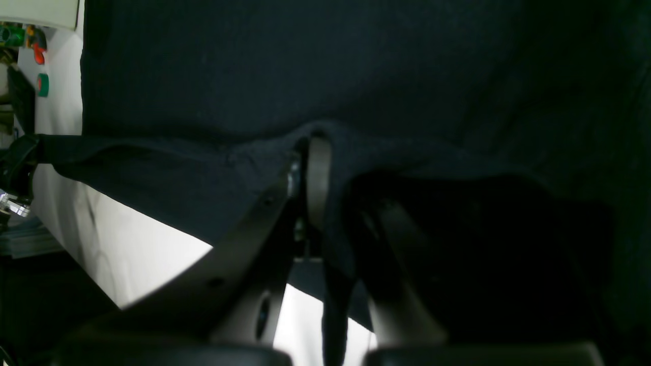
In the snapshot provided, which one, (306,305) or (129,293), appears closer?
(306,305)

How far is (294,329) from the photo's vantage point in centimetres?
23.1

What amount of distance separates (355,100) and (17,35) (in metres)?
1.041

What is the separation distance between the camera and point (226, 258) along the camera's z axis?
6.4 centimetres

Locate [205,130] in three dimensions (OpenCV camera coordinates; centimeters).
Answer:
(-11.1, -4.8, 25.6)

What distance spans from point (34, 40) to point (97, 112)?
491mm

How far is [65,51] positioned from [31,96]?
1.054 ft

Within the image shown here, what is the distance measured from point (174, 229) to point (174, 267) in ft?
0.172

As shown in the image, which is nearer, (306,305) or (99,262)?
(306,305)

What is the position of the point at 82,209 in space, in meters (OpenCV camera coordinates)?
(-0.459, 0.049, 0.519)

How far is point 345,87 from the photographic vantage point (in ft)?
0.571

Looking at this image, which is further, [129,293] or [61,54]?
[61,54]

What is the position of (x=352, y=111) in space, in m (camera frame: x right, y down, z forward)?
(0.016, -0.045, 0.172)

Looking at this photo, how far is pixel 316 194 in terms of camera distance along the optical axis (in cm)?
9.5

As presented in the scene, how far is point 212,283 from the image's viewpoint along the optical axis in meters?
0.057

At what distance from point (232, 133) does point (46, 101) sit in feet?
2.327

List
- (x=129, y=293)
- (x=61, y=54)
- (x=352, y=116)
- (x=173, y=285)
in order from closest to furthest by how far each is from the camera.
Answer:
(x=173, y=285) → (x=352, y=116) → (x=129, y=293) → (x=61, y=54)

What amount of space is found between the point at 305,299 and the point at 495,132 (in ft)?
0.579

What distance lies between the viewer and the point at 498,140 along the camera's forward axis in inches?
5.01

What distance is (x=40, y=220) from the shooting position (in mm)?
720

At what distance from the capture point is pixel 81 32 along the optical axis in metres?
0.483

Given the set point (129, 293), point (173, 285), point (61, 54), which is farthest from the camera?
point (61, 54)

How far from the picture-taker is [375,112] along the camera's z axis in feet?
0.538
